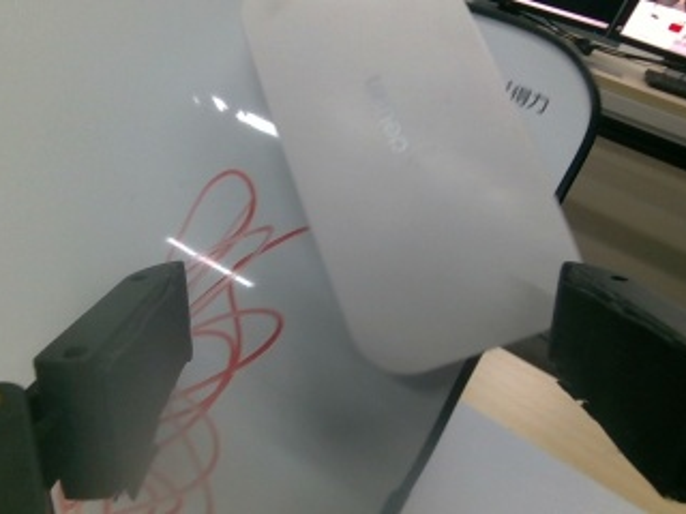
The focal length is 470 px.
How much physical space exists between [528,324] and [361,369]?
0.053 meters

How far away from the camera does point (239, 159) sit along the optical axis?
0.565 ft

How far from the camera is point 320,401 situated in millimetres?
154

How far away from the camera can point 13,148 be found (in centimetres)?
18.0

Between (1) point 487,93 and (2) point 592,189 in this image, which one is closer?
(1) point 487,93

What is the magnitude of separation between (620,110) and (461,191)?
1263 mm

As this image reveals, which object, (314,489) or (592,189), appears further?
(592,189)

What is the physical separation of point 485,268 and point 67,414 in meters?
0.119

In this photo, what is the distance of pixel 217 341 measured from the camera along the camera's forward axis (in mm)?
160

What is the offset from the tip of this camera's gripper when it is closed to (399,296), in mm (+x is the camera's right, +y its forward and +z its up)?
(13, 39, -6)

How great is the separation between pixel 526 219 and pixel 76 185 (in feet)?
0.541

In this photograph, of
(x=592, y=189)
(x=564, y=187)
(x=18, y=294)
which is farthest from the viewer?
(x=592, y=189)

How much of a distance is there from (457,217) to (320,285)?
0.051 metres

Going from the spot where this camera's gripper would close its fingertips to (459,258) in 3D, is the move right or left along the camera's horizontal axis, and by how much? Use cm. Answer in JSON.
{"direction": "right", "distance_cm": 3.2}

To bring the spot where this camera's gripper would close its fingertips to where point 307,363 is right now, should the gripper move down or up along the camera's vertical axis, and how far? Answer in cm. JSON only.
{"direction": "down", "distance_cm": 2.9}

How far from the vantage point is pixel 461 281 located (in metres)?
0.148

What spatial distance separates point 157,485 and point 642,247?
1469mm

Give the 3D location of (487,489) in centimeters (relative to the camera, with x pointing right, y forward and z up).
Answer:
(9.4, 30.5, -15.1)

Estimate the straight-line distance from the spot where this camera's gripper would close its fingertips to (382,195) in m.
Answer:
0.050

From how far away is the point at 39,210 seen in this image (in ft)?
0.588

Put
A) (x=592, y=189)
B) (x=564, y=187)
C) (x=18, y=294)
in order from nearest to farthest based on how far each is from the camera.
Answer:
(x=564, y=187), (x=18, y=294), (x=592, y=189)

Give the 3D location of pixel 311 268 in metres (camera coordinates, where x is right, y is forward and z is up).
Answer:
(-0.011, 0.161, -0.004)

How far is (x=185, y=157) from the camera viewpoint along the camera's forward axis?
0.574ft

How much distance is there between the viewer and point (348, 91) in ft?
0.529

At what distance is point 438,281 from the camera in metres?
0.149

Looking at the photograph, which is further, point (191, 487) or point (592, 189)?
point (592, 189)

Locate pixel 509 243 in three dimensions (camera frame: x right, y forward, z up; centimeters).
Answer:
(5.1, 14.5, 0.4)
